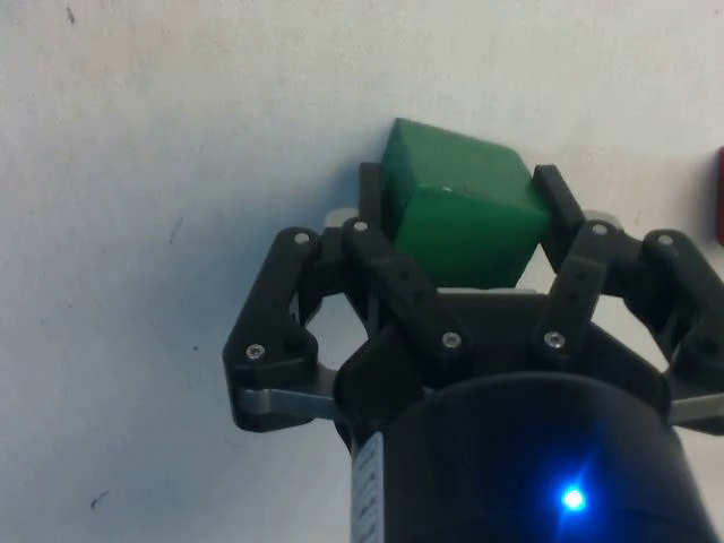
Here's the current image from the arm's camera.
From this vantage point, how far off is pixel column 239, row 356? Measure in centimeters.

Its depth is about 15.3cm.

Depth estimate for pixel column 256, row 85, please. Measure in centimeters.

Close to 23.9cm.

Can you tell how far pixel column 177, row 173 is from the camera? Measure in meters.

Maybe 0.254m.

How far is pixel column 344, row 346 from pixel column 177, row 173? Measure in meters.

Estimated: 0.113m.

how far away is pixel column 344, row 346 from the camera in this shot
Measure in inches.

I'd say 12.6in.

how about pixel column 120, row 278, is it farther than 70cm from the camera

no

